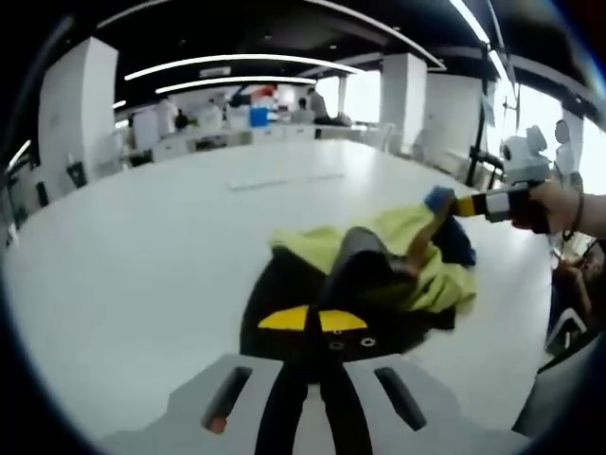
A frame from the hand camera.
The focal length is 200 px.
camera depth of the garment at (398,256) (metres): 0.16
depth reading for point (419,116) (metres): 3.63
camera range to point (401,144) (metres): 3.51
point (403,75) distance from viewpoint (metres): 3.10
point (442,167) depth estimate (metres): 3.92
